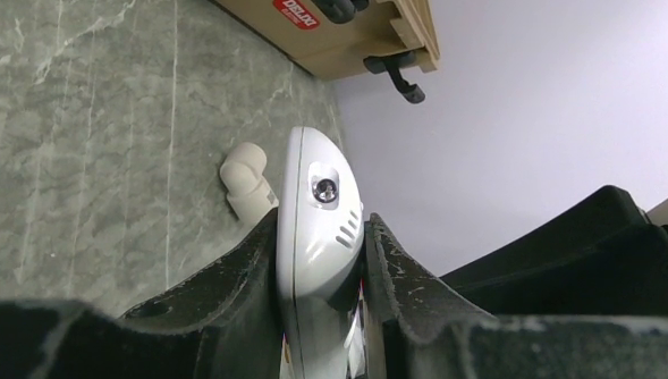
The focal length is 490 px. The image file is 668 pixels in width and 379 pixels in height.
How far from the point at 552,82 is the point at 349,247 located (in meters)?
0.68

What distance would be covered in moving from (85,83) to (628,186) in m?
0.69

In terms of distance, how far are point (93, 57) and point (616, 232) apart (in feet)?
1.03

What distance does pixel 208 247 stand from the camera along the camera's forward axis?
1.293 feet

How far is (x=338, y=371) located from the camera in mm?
131

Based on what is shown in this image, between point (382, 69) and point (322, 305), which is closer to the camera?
point (322, 305)

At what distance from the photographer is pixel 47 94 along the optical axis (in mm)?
281

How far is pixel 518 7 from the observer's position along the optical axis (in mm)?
697

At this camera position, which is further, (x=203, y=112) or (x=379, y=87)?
(x=379, y=87)

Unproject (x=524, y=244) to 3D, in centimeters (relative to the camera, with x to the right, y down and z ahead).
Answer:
(7.9, 2.3, 20.1)

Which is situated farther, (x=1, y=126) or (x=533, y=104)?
(x=533, y=104)

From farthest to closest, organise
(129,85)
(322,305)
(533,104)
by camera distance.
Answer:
(533,104) > (129,85) > (322,305)

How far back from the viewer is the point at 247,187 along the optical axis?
0.42m

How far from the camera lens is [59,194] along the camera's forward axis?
278mm

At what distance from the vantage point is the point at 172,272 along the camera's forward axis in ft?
1.16

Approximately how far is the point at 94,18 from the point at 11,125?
105mm

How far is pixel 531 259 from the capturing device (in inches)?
7.73

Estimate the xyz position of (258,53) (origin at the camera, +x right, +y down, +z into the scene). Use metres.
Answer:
(-0.085, -0.152, 0.545)

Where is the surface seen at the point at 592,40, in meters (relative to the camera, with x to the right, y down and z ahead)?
(0.367, -0.211, 0.669)

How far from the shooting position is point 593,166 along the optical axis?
688 mm

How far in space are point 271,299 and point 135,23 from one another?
324 mm

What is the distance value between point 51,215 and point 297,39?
0.36m

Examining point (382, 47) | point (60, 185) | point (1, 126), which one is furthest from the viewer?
point (382, 47)
